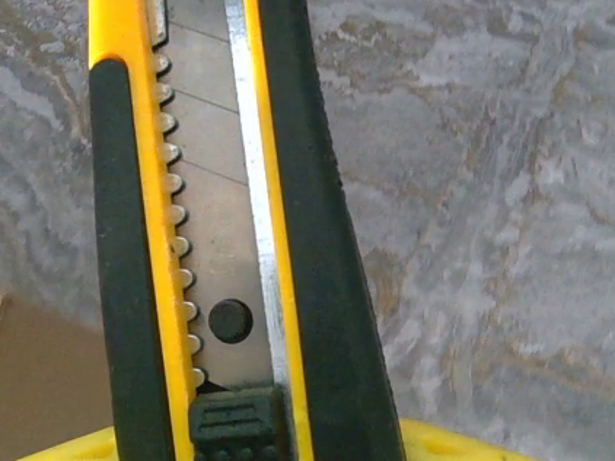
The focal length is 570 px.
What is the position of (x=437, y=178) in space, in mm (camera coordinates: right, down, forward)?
(61, -24, 273)

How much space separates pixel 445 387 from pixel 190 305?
19.4cm

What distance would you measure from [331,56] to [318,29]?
19 millimetres

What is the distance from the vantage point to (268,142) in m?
0.071

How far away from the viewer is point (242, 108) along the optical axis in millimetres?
75

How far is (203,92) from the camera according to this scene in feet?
0.252

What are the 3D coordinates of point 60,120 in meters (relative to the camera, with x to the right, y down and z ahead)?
(-0.140, -0.063, 0.313)

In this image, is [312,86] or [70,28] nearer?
[312,86]

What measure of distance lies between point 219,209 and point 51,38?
0.315 m

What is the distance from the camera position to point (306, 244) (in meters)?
0.068

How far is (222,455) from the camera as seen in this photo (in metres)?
0.067

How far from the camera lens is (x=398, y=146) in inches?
11.06

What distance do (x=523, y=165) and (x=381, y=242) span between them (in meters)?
0.075

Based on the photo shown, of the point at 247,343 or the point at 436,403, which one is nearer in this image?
the point at 247,343

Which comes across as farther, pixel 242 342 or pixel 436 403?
pixel 436 403

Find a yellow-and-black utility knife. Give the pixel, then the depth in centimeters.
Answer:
[220,250], 7.5 centimeters

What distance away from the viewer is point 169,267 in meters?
0.071

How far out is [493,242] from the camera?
261 mm
